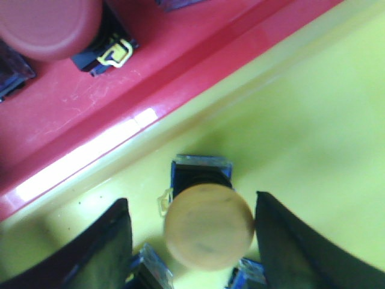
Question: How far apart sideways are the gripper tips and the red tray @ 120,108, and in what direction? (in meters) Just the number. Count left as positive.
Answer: 0.043

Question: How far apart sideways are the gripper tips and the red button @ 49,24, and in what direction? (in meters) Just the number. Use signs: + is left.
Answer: 0.053

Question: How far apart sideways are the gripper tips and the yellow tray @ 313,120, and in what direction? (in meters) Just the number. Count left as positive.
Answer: -0.076

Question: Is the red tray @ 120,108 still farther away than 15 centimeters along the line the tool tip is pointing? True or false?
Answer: false

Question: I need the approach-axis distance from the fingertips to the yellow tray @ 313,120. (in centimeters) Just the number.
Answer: 8.8

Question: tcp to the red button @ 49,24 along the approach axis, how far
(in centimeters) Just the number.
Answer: 1.3

